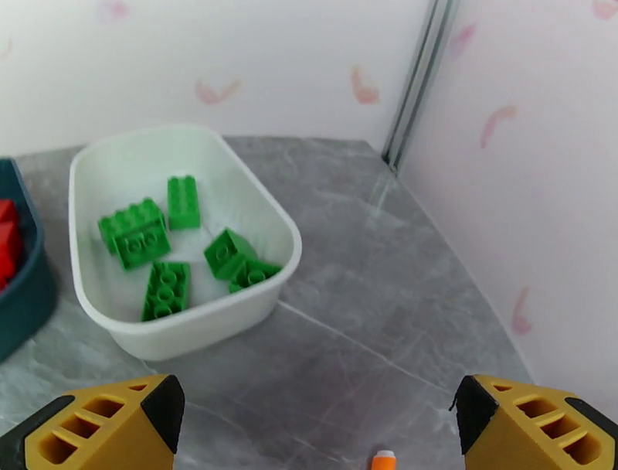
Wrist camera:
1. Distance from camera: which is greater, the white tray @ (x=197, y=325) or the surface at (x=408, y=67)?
the surface at (x=408, y=67)
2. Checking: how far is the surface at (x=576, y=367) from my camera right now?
23.4cm
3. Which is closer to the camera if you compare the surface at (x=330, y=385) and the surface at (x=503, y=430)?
the surface at (x=503, y=430)
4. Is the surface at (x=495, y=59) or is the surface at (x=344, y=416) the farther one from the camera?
the surface at (x=495, y=59)
